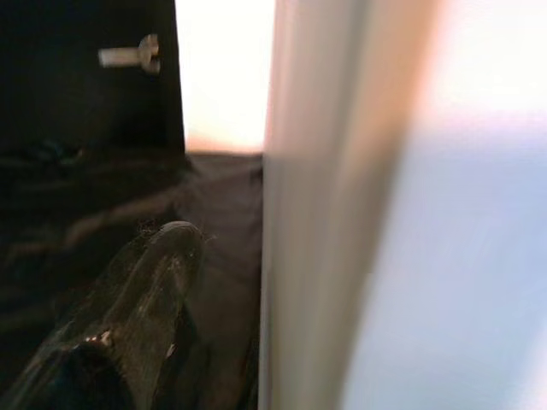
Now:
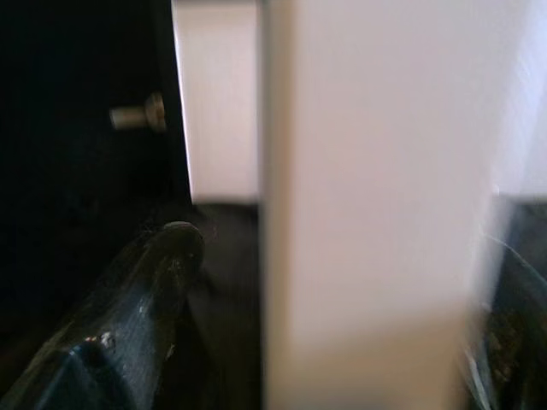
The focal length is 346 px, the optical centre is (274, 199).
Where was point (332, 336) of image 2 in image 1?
out of view
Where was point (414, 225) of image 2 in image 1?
out of view
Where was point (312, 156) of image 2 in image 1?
out of view
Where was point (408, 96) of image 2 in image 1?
out of view
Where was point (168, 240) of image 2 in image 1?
on the gripper
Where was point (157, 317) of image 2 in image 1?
on the gripper
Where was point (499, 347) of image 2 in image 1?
out of view
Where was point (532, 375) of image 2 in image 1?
out of view
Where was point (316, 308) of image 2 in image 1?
out of view
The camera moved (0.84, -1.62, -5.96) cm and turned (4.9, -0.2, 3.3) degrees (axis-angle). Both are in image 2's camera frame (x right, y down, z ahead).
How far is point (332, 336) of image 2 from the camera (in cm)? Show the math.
Match in image 1: out of view, so can't triangulate
Estimated depth ~ 6.1 cm
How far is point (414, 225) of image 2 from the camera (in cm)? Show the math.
Match in image 1: out of view, so can't triangulate
Estimated depth ~ 5.9 cm
